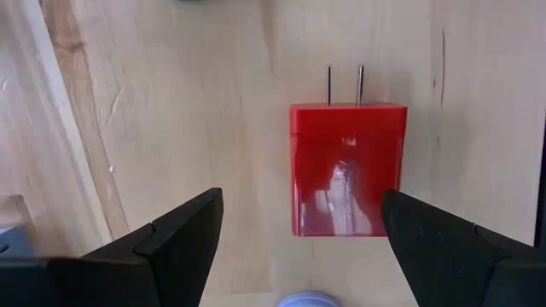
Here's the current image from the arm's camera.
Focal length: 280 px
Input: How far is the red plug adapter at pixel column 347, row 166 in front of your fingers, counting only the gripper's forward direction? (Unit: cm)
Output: 0.8 cm
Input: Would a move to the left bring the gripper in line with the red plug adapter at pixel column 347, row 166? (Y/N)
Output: N
